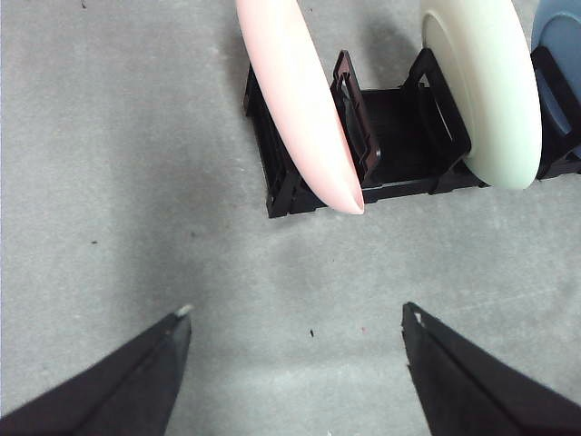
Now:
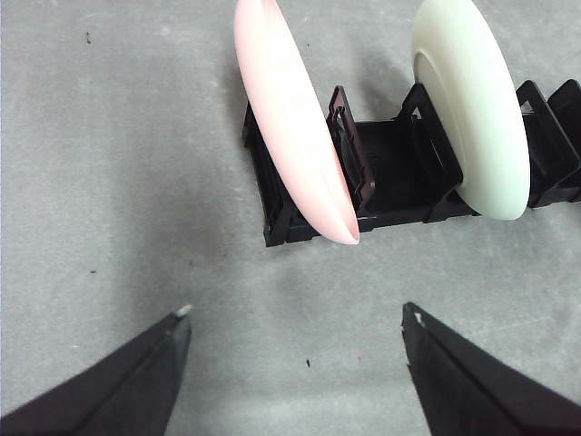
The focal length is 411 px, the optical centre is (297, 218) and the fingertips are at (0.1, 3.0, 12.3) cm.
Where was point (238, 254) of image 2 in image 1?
[240, 225]
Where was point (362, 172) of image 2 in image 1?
[368, 141]
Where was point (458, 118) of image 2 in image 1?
[468, 84]
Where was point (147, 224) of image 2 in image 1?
[148, 195]
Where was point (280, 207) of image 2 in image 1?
[283, 178]
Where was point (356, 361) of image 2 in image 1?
[359, 331]
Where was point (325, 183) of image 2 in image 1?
[329, 150]
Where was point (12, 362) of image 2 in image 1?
[14, 333]
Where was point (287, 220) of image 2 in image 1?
[290, 191]
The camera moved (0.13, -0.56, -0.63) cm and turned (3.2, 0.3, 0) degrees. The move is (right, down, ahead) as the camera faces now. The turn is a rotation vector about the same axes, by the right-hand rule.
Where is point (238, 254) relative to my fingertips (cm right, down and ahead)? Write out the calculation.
In image 1: (240, 225)
Lens distortion: small
Without the rotation = (240, 225) rotated by (-3.2, -0.3, 0) degrees = (238, 248)
Shift in y = 248 - 254 = -6 px, too small to triangulate
Estimated depth: about 35.6 cm
Right of the camera = (x - centre x) * depth / focal length = (238 - 297) * 35.6 / 411 = -5.1 cm
Down from the camera = (y - centre y) * depth / focal length = (254 - 218) * 35.6 / 411 = 3.1 cm
Offset = (right, down, depth) - fingertips = (-5.1, 3.1, 35.6) - (0.1, 3.0, 12.3) = (-5.2, 0.1, 23.3) cm
Would the fingertips close on that exact spot? no
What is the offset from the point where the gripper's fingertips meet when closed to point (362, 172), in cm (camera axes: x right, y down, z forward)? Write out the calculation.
In image 1: (368, 141)
Lens distortion: small
Without the rotation = (368, 141) rotated by (-3.2, -0.3, 0) degrees = (365, 165)
Shift in y = 165 - 172 = -7 px, too small to triangulate
Estimated depth: about 33.4 cm
Right of the camera = (x - centre x) * depth / focal length = (362 - 297) * 33.4 / 411 = 5.3 cm
Down from the camera = (y - centre y) * depth / focal length = (172 - 218) * 33.4 / 411 = -3.7 cm
Offset = (right, down, depth) - fingertips = (5.3, -3.7, 33.4) - (0.1, 3.0, 12.3) = (5.2, -6.7, 21.1) cm
Would the fingertips close on that exact spot? no
